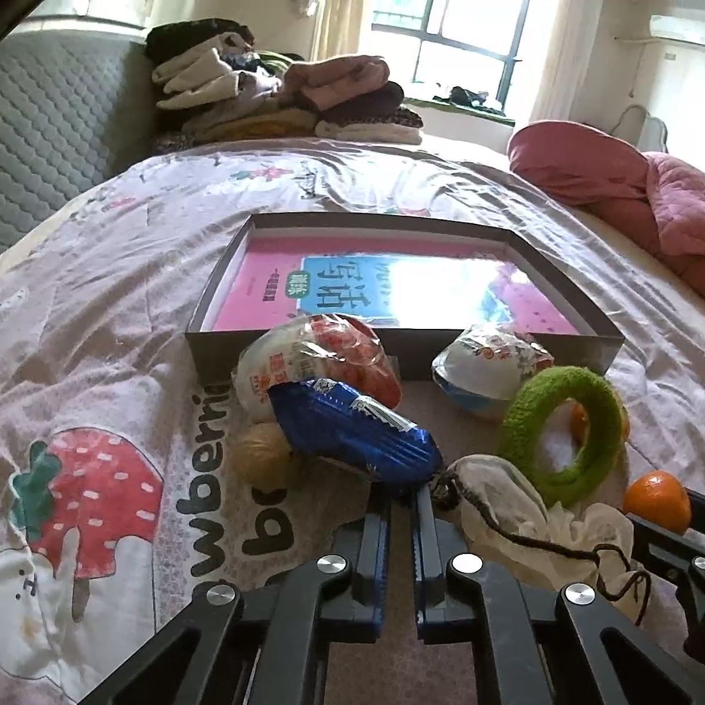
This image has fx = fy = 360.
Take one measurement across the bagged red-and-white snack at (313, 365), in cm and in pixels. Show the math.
Physical span ≈ 7.4 cm
Edge pixels: (234, 374), (386, 357)
Span in pixels = √((386 - 234)² + (374 - 357)²) = 153 px
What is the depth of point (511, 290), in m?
0.325
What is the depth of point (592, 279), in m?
0.378
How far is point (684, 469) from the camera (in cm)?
19.5
